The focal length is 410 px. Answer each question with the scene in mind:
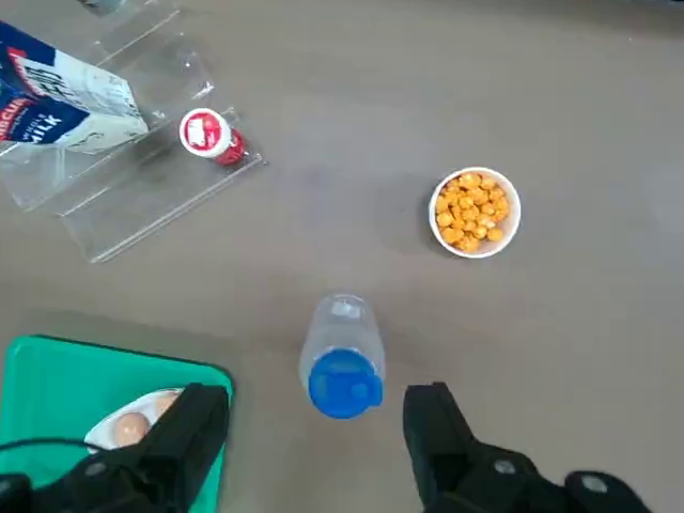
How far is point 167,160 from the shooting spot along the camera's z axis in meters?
0.592

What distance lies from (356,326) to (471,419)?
1.051ft

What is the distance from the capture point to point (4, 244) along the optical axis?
60.6 cm

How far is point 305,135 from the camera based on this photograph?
58.7 centimetres

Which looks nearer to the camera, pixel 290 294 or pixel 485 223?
pixel 485 223

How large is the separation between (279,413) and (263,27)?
564mm

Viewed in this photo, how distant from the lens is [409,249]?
606 millimetres

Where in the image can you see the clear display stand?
(151,197)

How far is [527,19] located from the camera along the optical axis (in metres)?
0.567

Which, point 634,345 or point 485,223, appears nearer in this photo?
point 485,223

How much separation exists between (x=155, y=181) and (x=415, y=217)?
0.380 meters

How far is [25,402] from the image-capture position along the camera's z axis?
0.619 metres

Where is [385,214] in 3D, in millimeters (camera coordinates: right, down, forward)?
(58, -68, 600)

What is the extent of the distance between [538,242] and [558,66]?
0.811 ft

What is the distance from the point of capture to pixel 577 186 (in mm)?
594

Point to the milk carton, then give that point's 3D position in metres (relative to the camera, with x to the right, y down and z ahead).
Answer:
(64, 102), at (-0.255, -0.144, 0.372)

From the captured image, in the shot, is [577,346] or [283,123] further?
[577,346]

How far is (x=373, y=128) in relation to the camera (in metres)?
0.586

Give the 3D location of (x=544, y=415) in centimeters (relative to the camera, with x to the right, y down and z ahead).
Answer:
(30.9, 24.0, 63.8)
